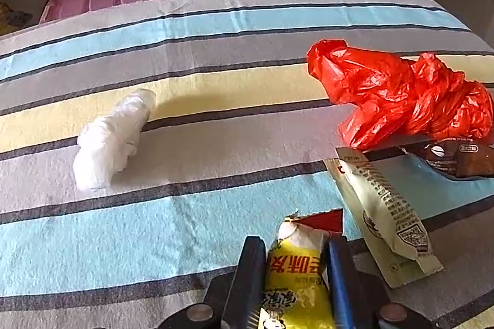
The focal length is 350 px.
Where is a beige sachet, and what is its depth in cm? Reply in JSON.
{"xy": [387, 213], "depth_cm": 15.9}
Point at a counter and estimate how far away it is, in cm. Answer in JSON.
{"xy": [21, 247], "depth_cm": 13.3}
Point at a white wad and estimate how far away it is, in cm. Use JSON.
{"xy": [108, 143], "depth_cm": 15.8}
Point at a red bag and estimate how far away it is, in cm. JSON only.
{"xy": [407, 95], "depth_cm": 18.3}
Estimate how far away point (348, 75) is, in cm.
18.4
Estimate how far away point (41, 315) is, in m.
0.11
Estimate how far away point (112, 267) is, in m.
0.14
